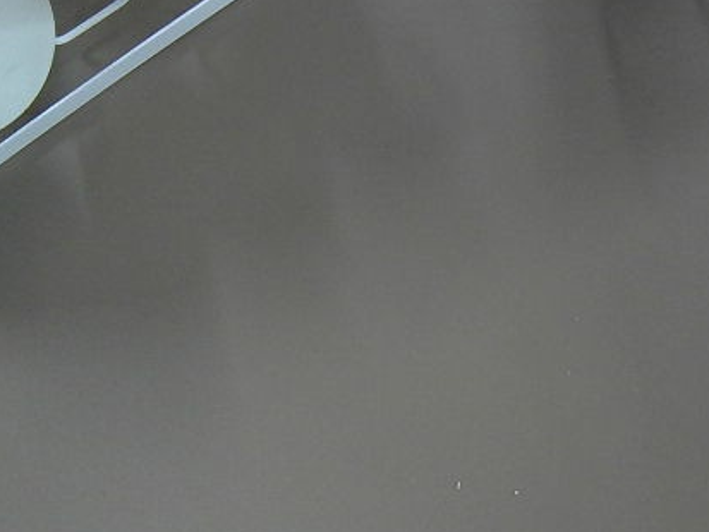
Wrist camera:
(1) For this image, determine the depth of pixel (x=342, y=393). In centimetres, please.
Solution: about 37.4 centimetres
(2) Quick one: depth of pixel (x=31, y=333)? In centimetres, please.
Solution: about 38.6 centimetres
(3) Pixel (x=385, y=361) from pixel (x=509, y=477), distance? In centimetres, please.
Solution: about 8.0 centimetres
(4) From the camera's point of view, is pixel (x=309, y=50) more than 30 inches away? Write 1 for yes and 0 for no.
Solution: 0
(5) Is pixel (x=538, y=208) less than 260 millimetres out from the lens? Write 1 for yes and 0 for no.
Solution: 0
